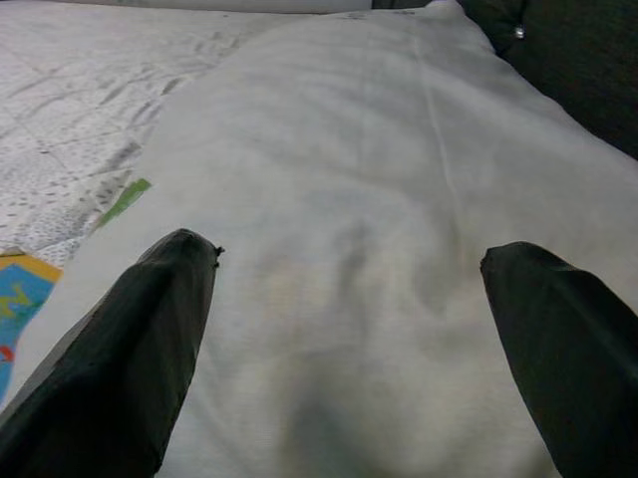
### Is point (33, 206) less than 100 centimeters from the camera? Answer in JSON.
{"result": true}

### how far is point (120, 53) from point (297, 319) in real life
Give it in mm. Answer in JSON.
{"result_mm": 961}

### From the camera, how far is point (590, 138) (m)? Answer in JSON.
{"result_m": 0.190}

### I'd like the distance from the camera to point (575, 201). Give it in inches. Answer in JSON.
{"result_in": 6.0}

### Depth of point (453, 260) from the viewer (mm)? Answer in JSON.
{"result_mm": 133}

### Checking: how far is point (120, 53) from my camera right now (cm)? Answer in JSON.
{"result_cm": 88.0}

